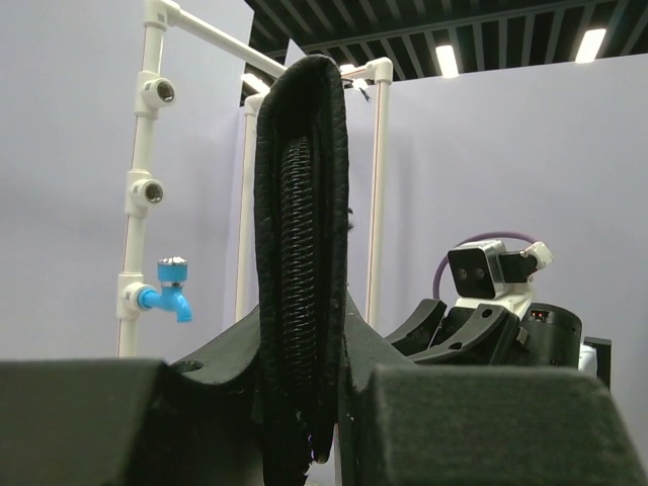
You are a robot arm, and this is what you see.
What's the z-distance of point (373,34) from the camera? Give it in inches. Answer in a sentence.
From the lens, point (373,34) is about 103.3 inches away.

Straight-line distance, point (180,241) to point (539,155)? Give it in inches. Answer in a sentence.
The vector from point (180,241) to point (539,155) has a length of 31.4 inches.

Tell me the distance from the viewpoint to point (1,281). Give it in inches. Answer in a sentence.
The picture puts point (1,281) at a depth of 24.5 inches.

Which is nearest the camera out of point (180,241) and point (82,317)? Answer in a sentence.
Of point (180,241) and point (82,317), the shallower in depth is point (82,317).

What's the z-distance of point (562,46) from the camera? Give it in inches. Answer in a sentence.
Point (562,46) sits 102.0 inches from the camera.

